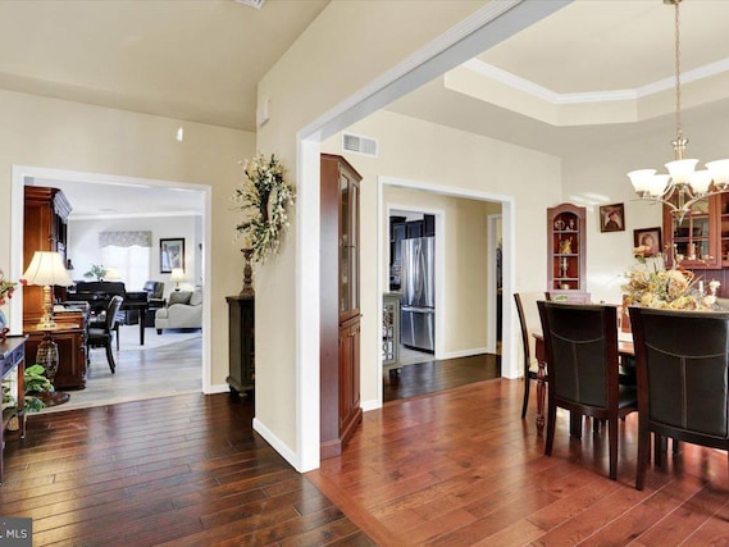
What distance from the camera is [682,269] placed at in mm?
4633

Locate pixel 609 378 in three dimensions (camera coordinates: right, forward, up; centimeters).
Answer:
(154, 275, -66)

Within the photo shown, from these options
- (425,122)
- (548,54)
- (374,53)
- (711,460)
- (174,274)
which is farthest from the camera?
(174,274)

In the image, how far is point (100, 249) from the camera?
11.1 metres

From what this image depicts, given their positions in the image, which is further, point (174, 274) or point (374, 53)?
point (174, 274)

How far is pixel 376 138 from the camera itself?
4133 millimetres

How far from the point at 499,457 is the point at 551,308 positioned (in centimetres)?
110

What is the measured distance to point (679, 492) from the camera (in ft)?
8.35

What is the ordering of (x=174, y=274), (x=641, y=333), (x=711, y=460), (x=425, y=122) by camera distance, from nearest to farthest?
(x=641, y=333) → (x=711, y=460) → (x=425, y=122) → (x=174, y=274)

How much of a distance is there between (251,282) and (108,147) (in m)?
1.84

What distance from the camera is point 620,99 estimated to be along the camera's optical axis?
14.8 feet

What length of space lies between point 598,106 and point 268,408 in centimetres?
443

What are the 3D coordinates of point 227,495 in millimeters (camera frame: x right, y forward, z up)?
(-782, 2422, -1261)

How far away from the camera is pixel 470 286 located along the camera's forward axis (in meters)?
6.66

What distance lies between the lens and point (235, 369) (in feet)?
14.3

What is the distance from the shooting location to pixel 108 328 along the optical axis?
5.29 m

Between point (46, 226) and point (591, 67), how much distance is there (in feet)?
19.5

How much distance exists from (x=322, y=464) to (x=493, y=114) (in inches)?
138

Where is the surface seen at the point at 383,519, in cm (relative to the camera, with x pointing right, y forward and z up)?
(10, 223, -128)

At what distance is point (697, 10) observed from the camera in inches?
119

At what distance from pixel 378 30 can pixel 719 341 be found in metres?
2.30

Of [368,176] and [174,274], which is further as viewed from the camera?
[174,274]
